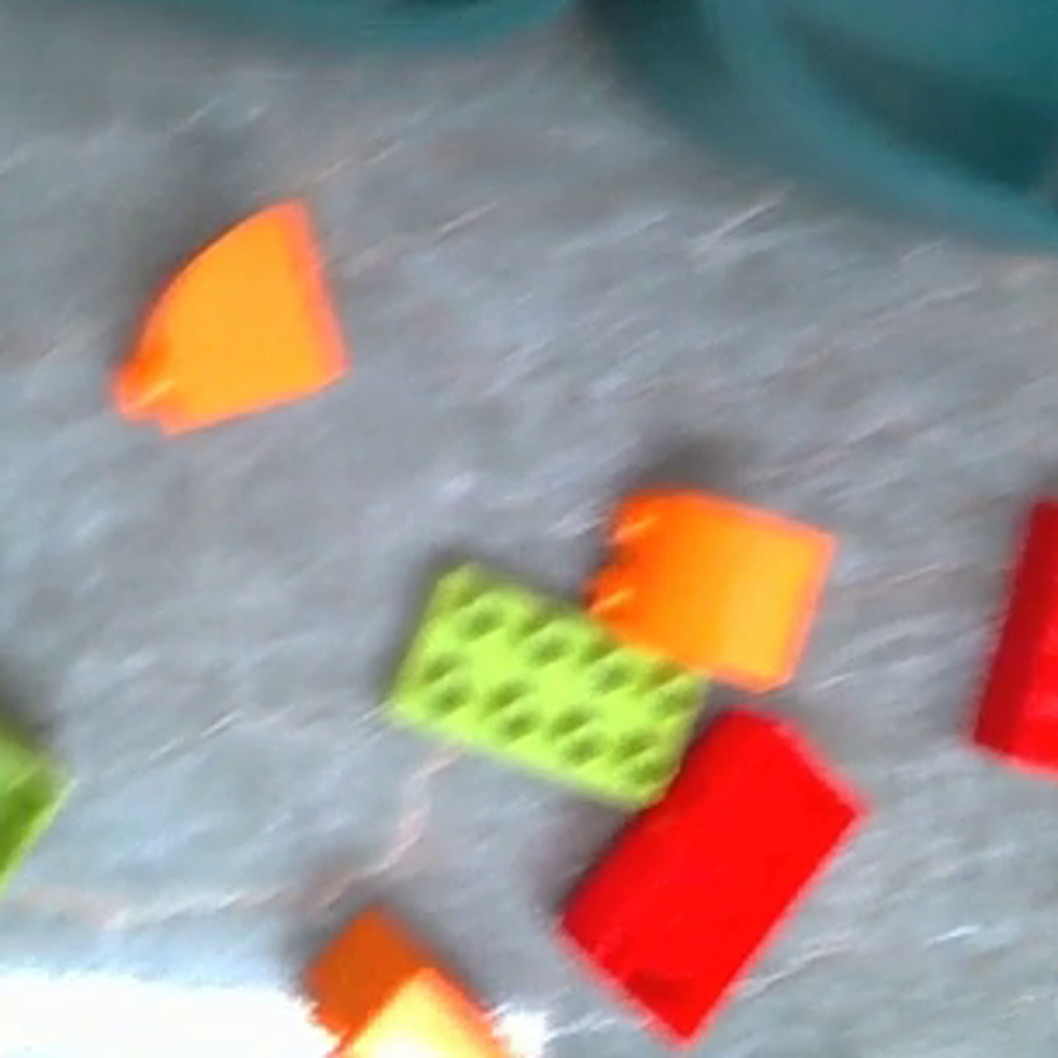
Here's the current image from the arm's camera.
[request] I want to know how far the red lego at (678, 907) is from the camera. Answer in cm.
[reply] 27.9 cm
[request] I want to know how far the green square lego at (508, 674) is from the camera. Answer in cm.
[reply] 27.5 cm
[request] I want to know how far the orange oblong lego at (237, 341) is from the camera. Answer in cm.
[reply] 23.0 cm
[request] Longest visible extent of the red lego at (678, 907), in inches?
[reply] 2.4 in
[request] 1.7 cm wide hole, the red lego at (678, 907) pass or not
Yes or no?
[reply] no
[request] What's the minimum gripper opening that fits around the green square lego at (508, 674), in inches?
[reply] 1.3 in
